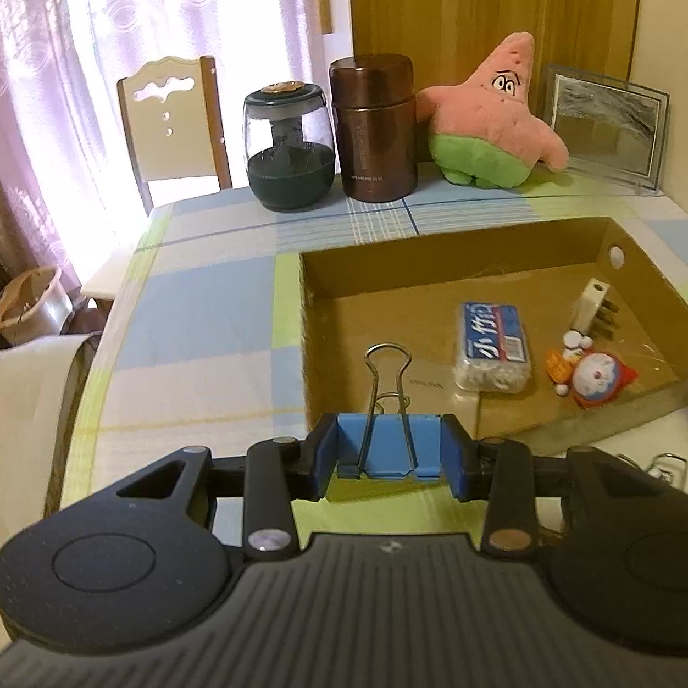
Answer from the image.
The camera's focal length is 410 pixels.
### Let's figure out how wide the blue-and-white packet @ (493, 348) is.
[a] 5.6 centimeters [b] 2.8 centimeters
[a] 5.6 centimeters

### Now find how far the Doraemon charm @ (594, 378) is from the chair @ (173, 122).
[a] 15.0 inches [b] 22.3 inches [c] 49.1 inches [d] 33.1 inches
[c] 49.1 inches

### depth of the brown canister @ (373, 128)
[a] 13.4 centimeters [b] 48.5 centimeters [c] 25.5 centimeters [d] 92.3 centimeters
[b] 48.5 centimeters

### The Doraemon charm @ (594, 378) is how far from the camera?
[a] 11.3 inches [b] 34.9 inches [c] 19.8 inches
[a] 11.3 inches

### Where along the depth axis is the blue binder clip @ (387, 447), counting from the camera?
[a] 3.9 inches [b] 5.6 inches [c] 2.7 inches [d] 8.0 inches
[b] 5.6 inches

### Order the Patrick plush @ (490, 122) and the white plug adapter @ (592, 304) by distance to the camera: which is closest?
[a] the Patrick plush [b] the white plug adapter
[b] the white plug adapter

